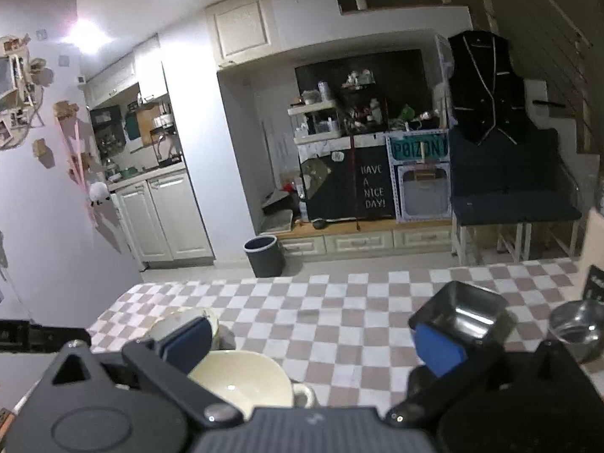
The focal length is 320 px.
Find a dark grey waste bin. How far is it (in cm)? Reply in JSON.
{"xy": [264, 255], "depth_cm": 209.9}
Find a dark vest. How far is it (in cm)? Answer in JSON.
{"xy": [486, 89], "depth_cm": 145.8}
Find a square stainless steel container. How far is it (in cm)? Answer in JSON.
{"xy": [467, 314], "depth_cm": 43.1}
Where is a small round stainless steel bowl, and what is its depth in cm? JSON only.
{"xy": [579, 329], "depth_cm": 32.0}
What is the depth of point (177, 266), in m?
2.642
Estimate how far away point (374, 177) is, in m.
1.980
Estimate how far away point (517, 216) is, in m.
1.447
